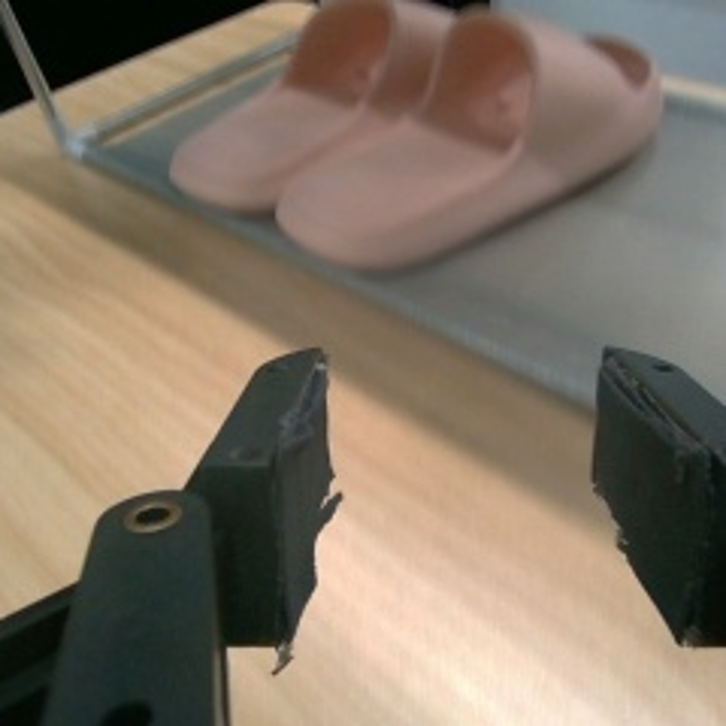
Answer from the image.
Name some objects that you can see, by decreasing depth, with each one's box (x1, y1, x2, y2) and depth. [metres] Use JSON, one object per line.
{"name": "pink slide sandal", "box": [169, 0, 454, 212], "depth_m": 0.412}
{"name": "pink slide sandal", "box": [275, 12, 662, 272], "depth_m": 0.390}

